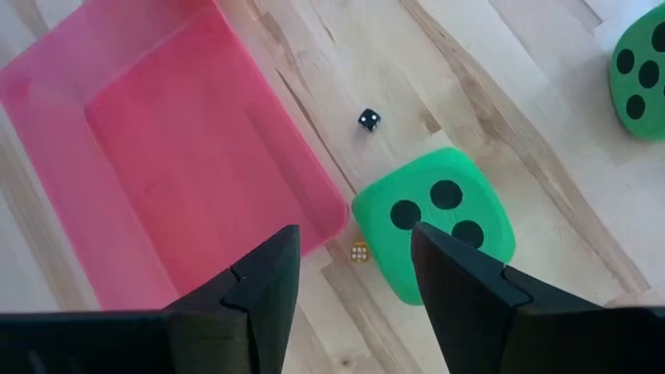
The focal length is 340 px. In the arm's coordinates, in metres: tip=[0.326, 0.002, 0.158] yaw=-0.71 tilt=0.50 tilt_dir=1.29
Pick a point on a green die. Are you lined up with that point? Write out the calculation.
Green die: pixel (437, 192)
Where the gripper would land: (382, 233)
Offset right in the picture ≈ 0.032 m
Offset up in the picture ≈ 0.023 m
Picture right, in the arm's axes = (cos(yaw), sin(yaw)) = (cos(-0.71), sin(-0.71)) = (0.758, -0.652)
Picture up, in the arm's axes = (-sin(yaw), cos(yaw)) = (0.652, 0.758)
Move = offset right × picture right + offset up × picture up = 0.032 × (0.758, -0.652) + 0.023 × (0.652, 0.758) = (0.039, -0.003) m
Goal = tip + move = (0.326, 0.002) + (0.039, -0.003) = (0.365, -0.001) m
Length of the move = √(0.039² + (-0.003)²) = 0.039 m
Lined up (within 0.02 m)? 0.039 ≥ 0.02, so no
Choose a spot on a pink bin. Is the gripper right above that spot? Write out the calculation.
Pink bin: pixel (179, 167)
Where the gripper would land: (382, 233)
Offset right in the picture ≈ -0.187 m
Offset up in the picture ≈ 0.054 m
Picture right, in the arm's axes = (cos(yaw), sin(yaw)) = (cos(-0.71), sin(-0.71)) = (0.758, -0.652)
Picture up, in the arm's axes = (-sin(yaw), cos(yaw)) = (0.652, 0.758)
Move = offset right × picture right + offset up × picture up = -0.187 × (0.758, -0.652) + 0.054 × (0.652, 0.758) = (-0.107, 0.163) m
Goal = tip + move = (0.326, 0.002) + (-0.107, 0.163) = (0.219, 0.165) m
Length of the move = √((-0.107)² + 0.163²) = 0.195 m
Lined up (within 0.02 m)? 0.195 ≥ 0.02, so no
